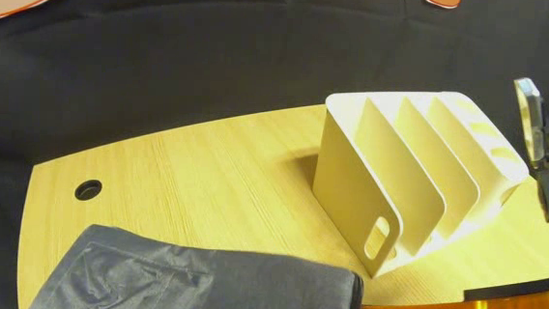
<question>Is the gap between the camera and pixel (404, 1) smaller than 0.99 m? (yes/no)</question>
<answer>yes</answer>
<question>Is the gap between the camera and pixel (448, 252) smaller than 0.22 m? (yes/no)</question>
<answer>no</answer>
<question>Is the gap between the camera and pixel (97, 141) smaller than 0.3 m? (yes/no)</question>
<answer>no</answer>
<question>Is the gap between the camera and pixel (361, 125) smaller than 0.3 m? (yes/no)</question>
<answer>no</answer>
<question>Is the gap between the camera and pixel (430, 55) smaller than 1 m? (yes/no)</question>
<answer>yes</answer>
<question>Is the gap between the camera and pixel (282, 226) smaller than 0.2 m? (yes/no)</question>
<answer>no</answer>
